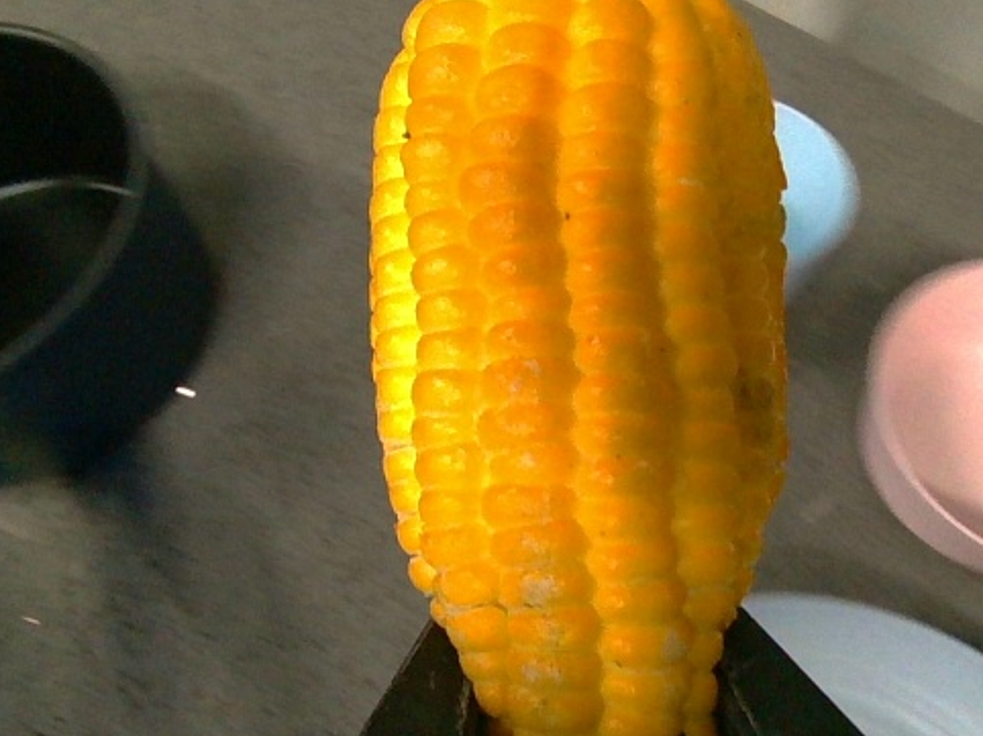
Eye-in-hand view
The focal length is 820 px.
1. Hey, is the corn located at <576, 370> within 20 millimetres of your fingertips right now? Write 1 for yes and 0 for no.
0
